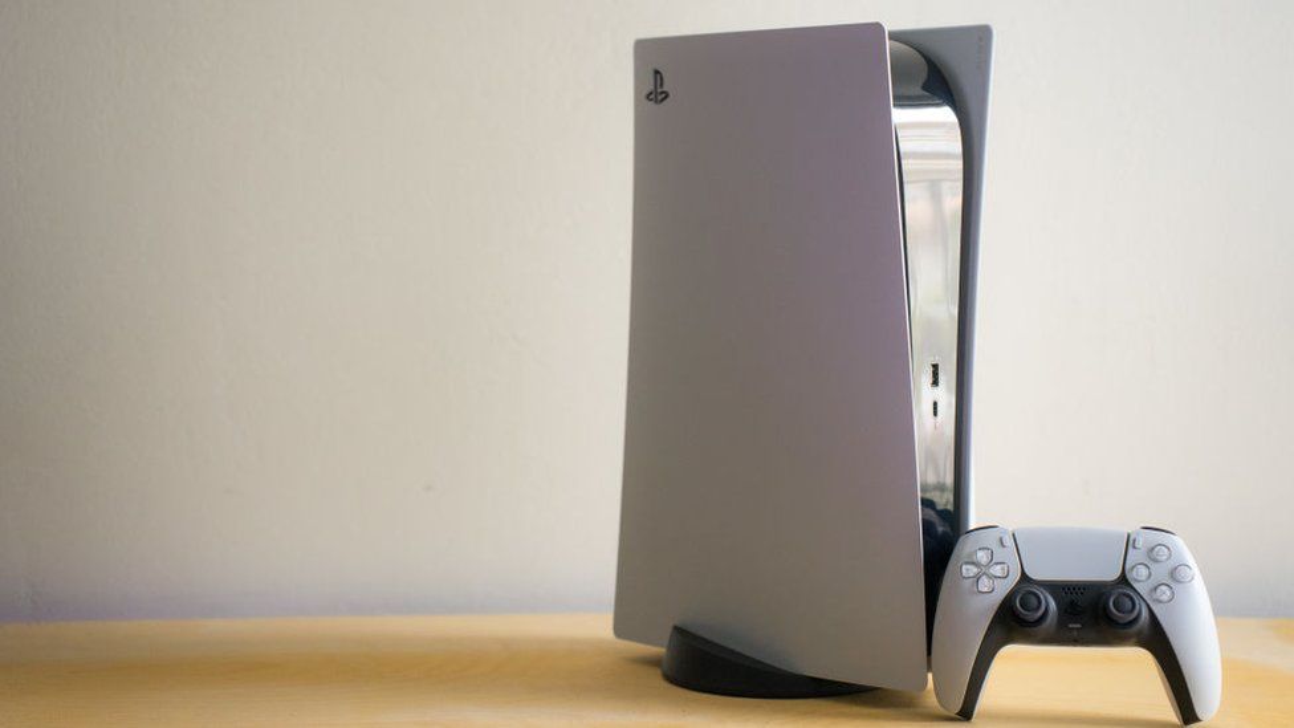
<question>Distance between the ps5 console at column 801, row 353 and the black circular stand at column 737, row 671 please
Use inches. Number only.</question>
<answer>7.7</answer>
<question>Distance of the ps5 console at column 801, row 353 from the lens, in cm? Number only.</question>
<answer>108.7</answer>
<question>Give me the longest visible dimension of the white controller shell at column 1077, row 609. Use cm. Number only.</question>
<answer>15.2</answer>
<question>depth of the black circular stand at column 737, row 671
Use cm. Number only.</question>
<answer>110.2</answer>
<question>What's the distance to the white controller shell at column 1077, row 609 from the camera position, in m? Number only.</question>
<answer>1.022</answer>
